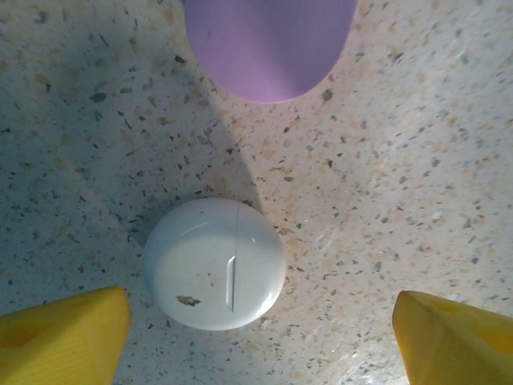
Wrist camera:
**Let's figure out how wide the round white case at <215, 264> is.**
4.7 centimetres or so.

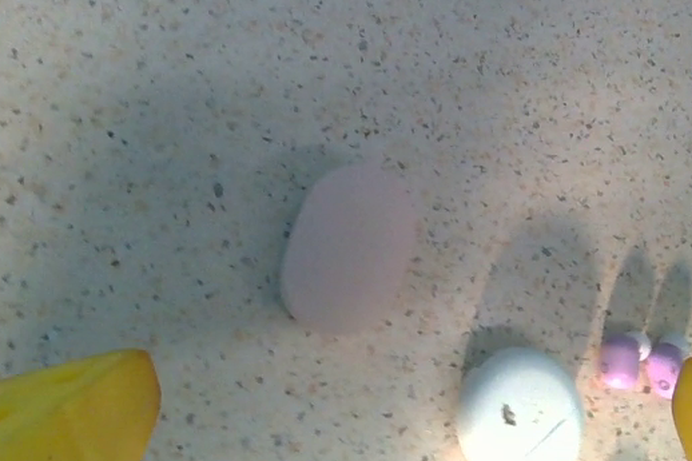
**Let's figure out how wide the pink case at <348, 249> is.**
4.6 centimetres or so.

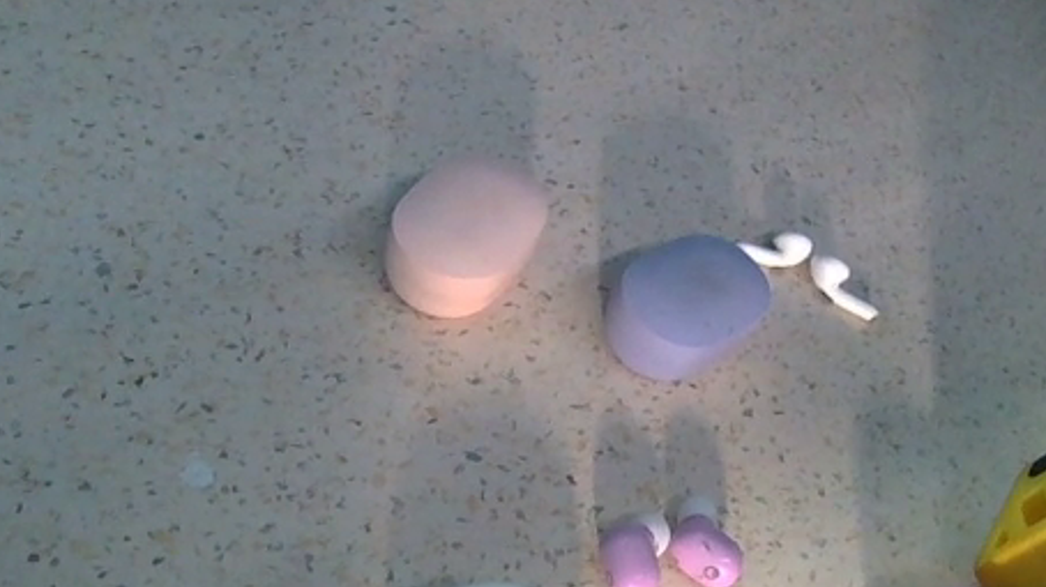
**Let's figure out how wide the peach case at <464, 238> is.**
4.3 centimetres or so.

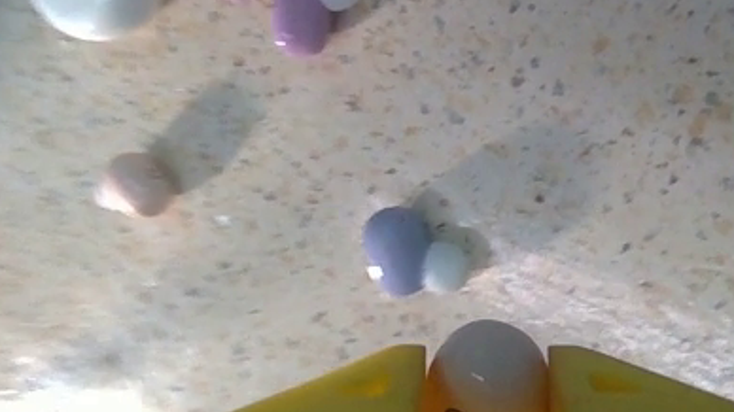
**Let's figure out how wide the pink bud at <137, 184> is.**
2.0 centimetres or so.

